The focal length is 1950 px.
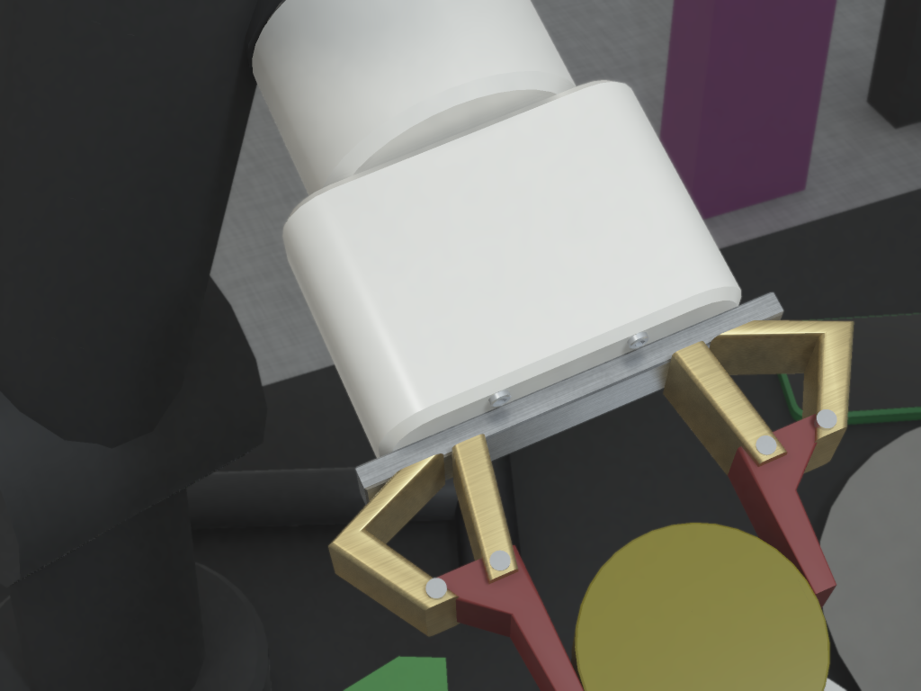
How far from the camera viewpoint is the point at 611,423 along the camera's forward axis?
3.010 feet

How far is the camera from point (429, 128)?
0.45 m

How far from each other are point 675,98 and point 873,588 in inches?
52.50

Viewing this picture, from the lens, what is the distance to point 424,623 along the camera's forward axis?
432mm

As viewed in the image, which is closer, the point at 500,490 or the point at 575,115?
the point at 575,115

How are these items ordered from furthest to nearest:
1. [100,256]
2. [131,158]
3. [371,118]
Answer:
1. [100,256]
2. [131,158]
3. [371,118]

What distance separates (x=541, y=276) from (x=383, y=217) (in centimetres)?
3.9

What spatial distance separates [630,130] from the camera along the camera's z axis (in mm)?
454

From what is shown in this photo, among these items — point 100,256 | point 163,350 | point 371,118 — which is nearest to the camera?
point 371,118

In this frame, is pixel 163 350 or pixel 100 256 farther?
pixel 163 350

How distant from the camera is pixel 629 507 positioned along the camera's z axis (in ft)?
2.88

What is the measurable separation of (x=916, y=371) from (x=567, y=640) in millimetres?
235

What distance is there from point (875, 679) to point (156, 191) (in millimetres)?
405

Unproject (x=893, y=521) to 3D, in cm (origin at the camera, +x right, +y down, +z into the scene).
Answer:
(19.0, 7.7, 85.6)

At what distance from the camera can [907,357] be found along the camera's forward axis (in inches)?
37.08

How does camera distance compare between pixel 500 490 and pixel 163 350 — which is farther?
pixel 500 490

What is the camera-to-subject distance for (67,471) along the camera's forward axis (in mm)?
626

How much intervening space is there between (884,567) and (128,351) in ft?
1.28

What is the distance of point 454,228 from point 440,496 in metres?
0.42

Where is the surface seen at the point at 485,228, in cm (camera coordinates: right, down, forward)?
(0.6, -2.7, 44.4)

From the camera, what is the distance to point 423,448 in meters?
0.44

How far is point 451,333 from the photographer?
43.4 cm

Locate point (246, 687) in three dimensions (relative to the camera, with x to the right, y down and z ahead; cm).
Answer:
(-8.3, 13.2, 75.6)
